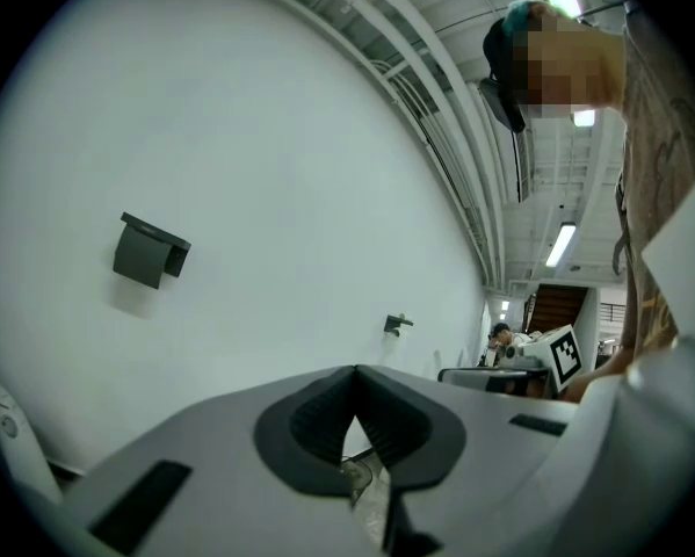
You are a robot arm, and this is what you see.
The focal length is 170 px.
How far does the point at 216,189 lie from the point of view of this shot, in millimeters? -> 425
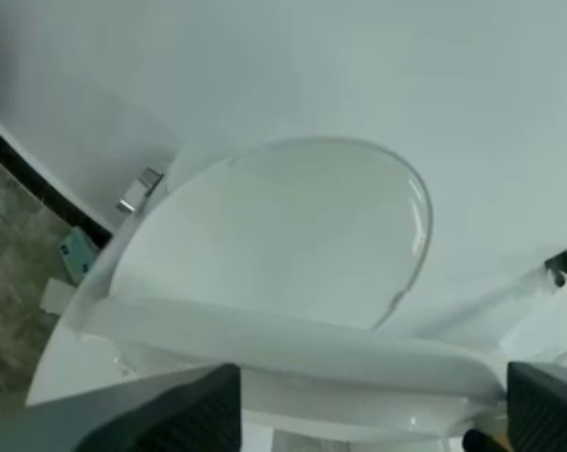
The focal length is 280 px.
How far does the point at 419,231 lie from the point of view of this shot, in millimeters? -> 325
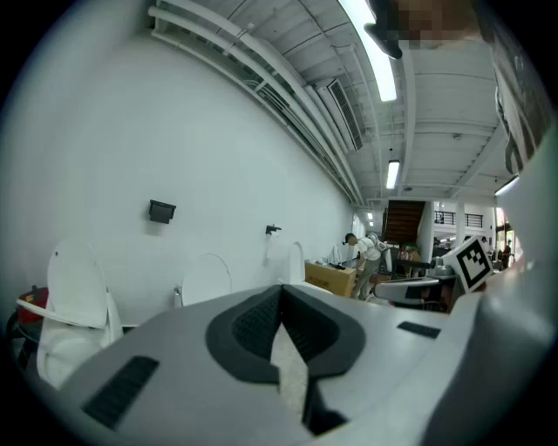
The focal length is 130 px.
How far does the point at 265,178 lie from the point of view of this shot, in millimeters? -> 1456
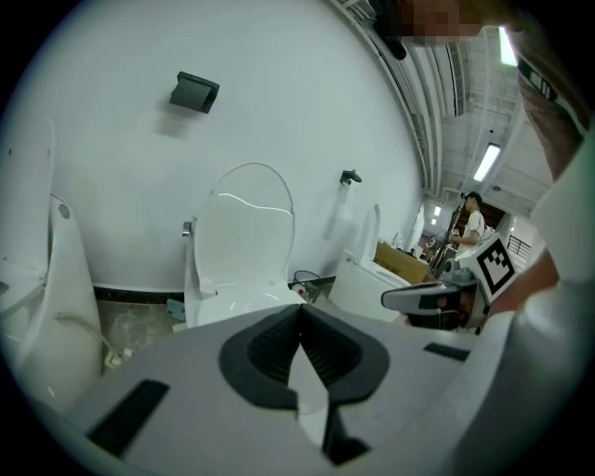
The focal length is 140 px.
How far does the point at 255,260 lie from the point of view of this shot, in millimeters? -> 473
